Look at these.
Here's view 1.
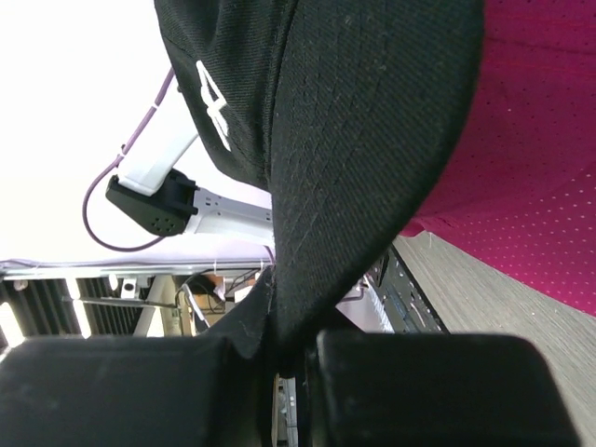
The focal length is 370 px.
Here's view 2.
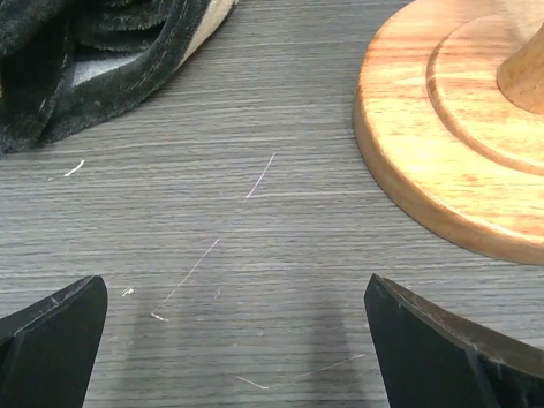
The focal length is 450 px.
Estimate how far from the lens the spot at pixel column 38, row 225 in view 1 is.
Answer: 95.4 cm, roughly.
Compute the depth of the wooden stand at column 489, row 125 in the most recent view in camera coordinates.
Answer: The wooden stand at column 489, row 125 in the most recent view sits about 19.9 cm away.
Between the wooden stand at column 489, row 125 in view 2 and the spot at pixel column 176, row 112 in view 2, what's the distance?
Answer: They're about 14.7 cm apart.
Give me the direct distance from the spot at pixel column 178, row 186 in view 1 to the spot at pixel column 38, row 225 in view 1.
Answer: It's about 63.7 cm.
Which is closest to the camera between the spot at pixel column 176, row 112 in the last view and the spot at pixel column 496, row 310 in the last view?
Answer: The spot at pixel column 496, row 310 in the last view is closest.
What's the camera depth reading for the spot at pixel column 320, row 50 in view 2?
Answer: It's roughly 25.9 cm from the lens.
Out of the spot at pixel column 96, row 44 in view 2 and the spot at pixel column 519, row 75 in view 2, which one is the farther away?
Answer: The spot at pixel column 96, row 44 in view 2 is further away.
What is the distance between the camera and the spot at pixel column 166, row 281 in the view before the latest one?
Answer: Looks like 109.9 cm.
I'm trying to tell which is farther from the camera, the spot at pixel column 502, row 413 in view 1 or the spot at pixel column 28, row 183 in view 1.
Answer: Farther: the spot at pixel column 28, row 183 in view 1
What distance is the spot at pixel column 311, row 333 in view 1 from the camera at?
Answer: Looks like 8.1 cm.
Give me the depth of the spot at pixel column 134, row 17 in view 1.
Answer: Roughly 74.8 cm from the viewpoint.
